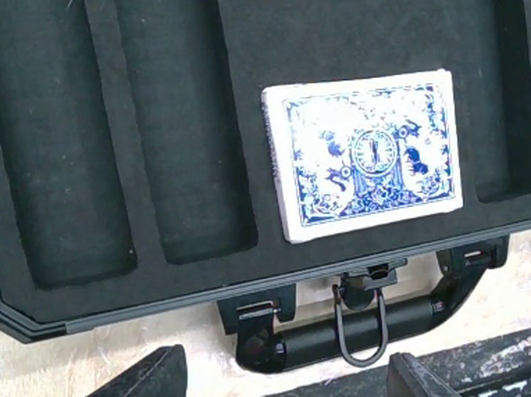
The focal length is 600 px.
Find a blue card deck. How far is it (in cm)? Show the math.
Pixel: (363, 132)
Opposite edges: (356, 80), (372, 227)
Size in pixels = √((372 - 356)² + (227 - 80)²) = 148 px
Physical size ≈ 6.6 cm
Depth = focal length × physical size / size in pixels = 600 × 6.6 / 148 = 26.8 cm
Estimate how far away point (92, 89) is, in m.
0.249
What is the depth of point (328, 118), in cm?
26.3
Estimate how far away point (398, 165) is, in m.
0.277
